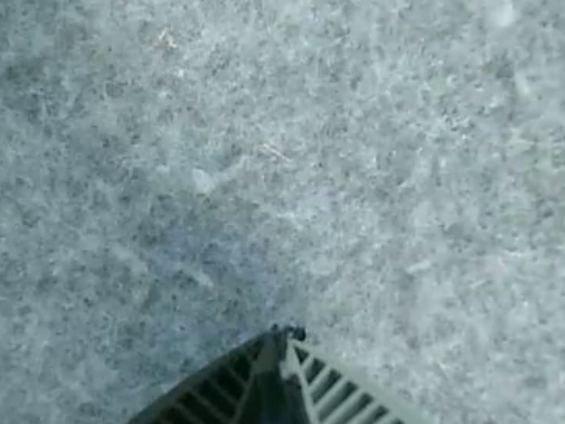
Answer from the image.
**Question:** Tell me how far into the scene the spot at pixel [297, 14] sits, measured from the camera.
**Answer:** Its depth is about 14.0 centimetres.

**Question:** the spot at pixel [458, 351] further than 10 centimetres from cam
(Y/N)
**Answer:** Y

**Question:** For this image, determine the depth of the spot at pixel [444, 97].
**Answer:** I'd say 13.5 centimetres.

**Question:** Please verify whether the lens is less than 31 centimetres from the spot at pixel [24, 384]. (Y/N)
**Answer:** Y

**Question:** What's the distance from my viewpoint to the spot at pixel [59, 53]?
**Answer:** That's 14.4 centimetres.

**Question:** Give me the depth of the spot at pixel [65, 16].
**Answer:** 14.5 centimetres.

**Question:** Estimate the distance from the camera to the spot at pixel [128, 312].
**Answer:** It's about 13.8 centimetres away.

